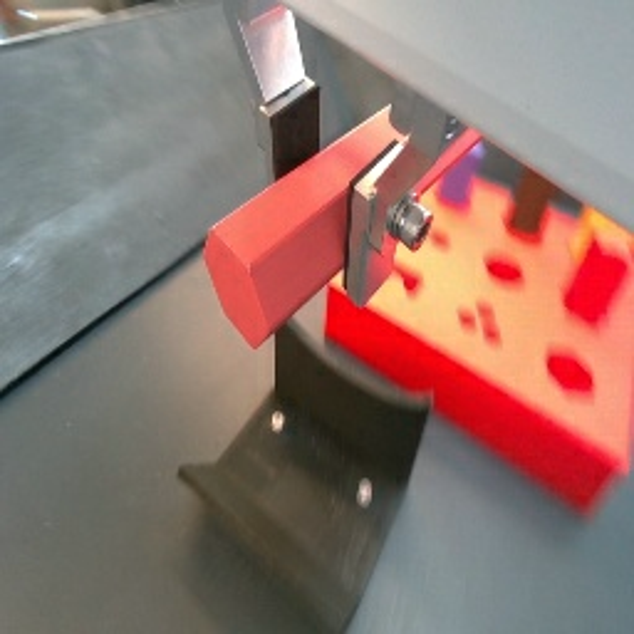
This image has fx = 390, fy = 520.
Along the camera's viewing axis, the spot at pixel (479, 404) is 29.1 cm out.
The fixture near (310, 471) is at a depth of 27.7 cm.
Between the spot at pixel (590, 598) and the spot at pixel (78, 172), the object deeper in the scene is the spot at pixel (78, 172).
